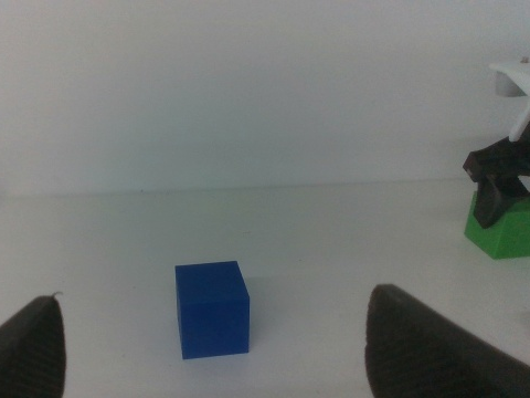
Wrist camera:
Could you estimate how far the green cube seen at x=513, y=239 is from the camera (centimetres)?

46.1 cm.

If we only count the gripper's forward direction, how far is the blue cube seen at x=212, y=292 from the fingertips (centimetres)?

20.9 cm.

Determine if the green cube seen at x=513, y=239 is positioned left of the end effector. (yes/no)

No.

